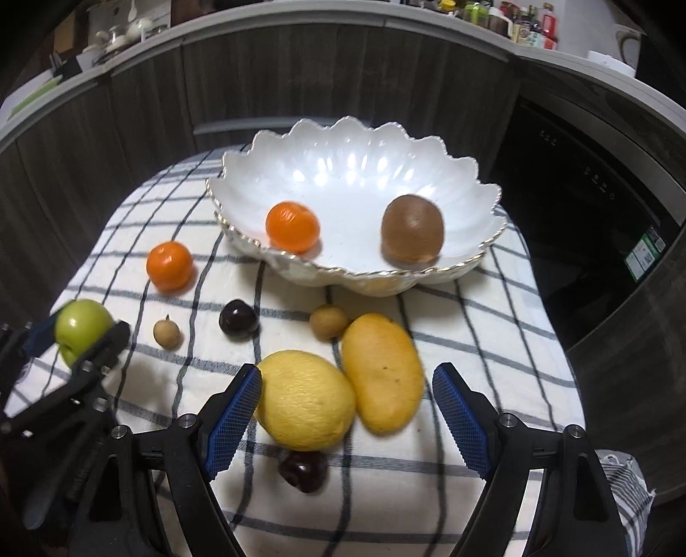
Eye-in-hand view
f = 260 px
(1) From where this photo was taken, how far away is the mango at (383, 371)?
1. 14.9 centimeters 2. 28.2 centimeters
Solution: 1
(2) From where this photo was taken, how far away is the tangerine at (293, 226)?
1. 20.6 centimeters 2. 14.2 centimeters
Solution: 1
(3) From where this photo was taken, how far away is the white scalloped bowl at (343, 166)?
1. 136.1 centimeters 2. 32.2 centimeters 3. 66.2 centimeters
Solution: 2
(4) From where this photo was taken, how far away is the lemon at (305, 399)?
1. 11.5 centimeters 2. 50.6 centimeters 3. 24.1 centimeters
Solution: 1
(5) From where this photo was taken, how far away is the dark plum at (238, 318)?
1. 6.0 centimeters 2. 10.3 centimeters 3. 17.7 centimeters
Solution: 3
(6) From where this photo was taken, how far away is the kiwi at (413, 228)?
1. 12.6 centimeters 2. 7.9 centimeters 3. 20.1 centimeters
Solution: 3
(7) I need the actual distance from the mango at (383, 371) to the lemon at (305, 399), not the on-screen one.
1. 3.6 centimeters 2. 2.4 centimeters 3. 8.0 centimeters 4. 5.4 centimeters
Solution: 4
